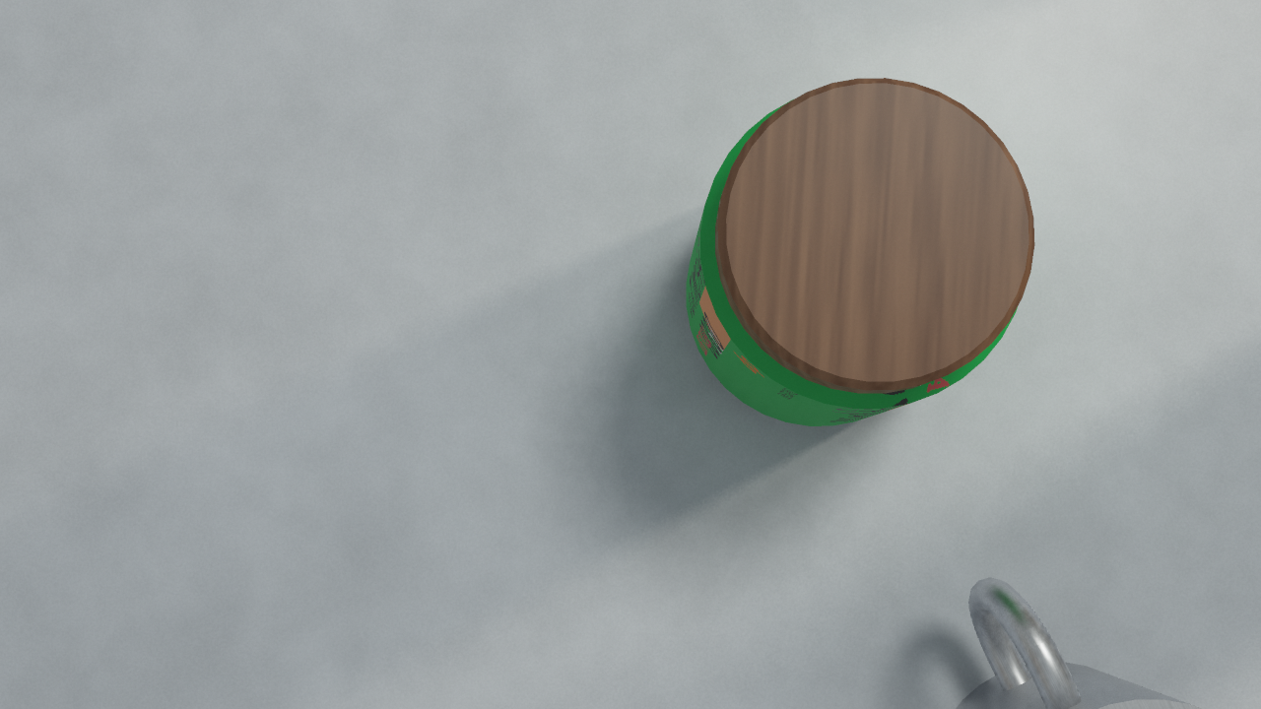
Now find how far the jar at (858, 252) is from the mug at (1040, 663). In millimeters, please.
~127mm.
How far apart, point to point, are pixel (730, 248) and pixel (343, 293) (millimeters)?
~170mm.
distance from pixel (812, 223) to pixel (1016, 682) (millimeters)?
~173mm.
